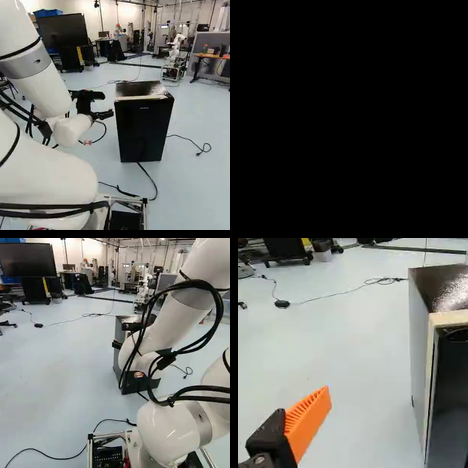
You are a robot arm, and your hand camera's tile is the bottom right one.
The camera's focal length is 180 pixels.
<question>Point x=356, y=422 vs point x=265, y=408, which is nearer the lens?</question>
<answer>Point x=356, y=422</answer>
<question>Point x=392, y=326 vs point x=328, y=279, which is nearer the lens?</question>
<answer>Point x=392, y=326</answer>
<question>Point x=269, y=379 vs point x=424, y=241, which is nearer the lens?</question>
<answer>Point x=269, y=379</answer>
<question>Less than 7 m from the camera: is that where point x=276, y=285 is? Reply YES or NO.</question>
<answer>YES</answer>
<question>Say how far point x=424, y=241 is from point x=265, y=408.</question>
<answer>5.26 m</answer>
